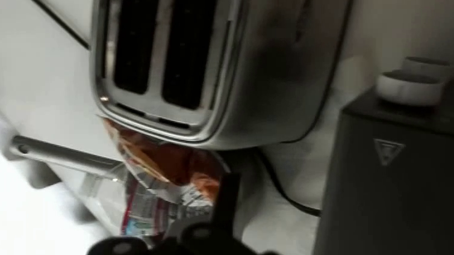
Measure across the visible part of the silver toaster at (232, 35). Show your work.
Actual span ≈ 22.8 cm
Endpoints: (93, 35), (342, 35)
Apparent span = 342 − 93 = 249 px
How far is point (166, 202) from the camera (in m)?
0.466
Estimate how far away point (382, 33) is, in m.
0.441
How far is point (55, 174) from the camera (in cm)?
67.5
